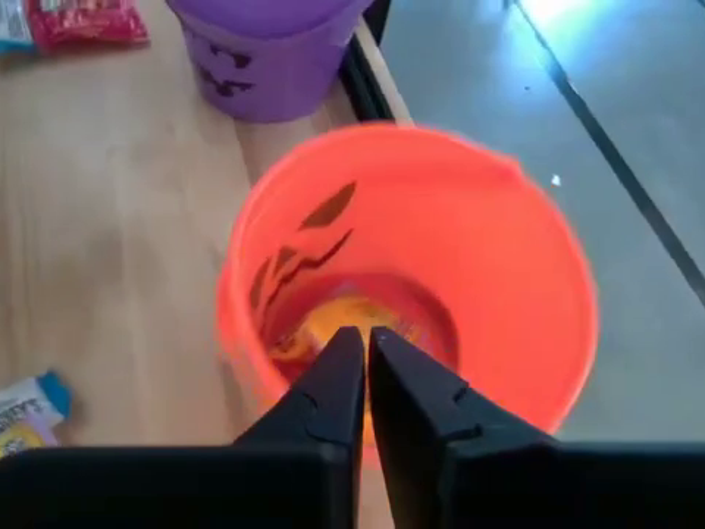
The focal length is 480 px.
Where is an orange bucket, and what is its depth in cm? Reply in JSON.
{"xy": [389, 200], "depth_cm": 25.1}
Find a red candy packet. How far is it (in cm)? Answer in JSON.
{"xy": [88, 24], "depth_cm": 36.4}
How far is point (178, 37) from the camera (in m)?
0.390
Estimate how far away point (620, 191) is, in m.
1.603
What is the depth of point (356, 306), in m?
0.297
